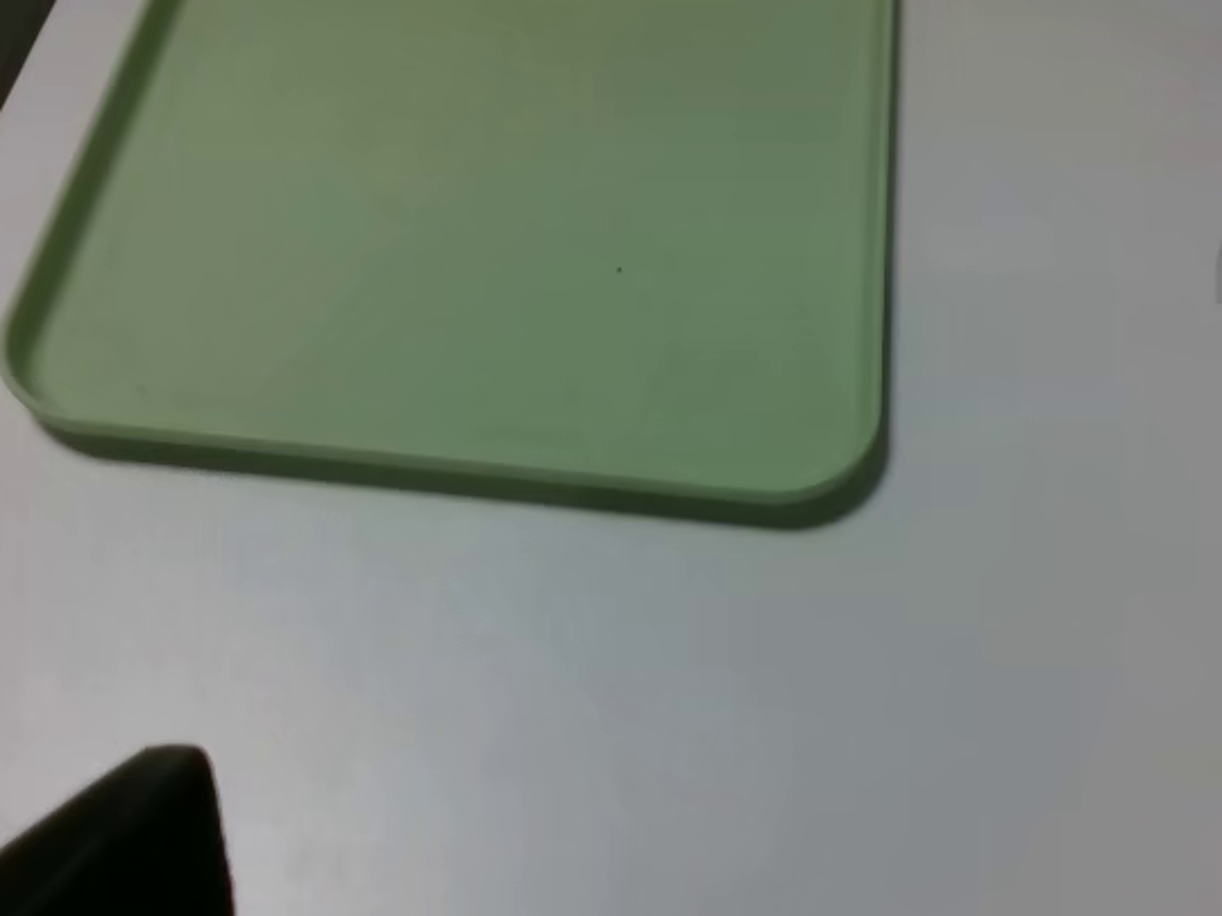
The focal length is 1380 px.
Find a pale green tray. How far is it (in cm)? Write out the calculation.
Pixel: (488, 214)
Opposite edges: (60, 207), (889, 235)
Size in pixels = sqrt((889 - 60)^2 + (235 - 207)^2) = 829 px
Physical size: about 26.6 cm
Depth = focal length * physical size / size in pixels = 1380 * 26.6 / 829 = 44.3 cm
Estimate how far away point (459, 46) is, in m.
0.491
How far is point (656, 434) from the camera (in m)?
0.412
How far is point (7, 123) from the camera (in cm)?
46.4
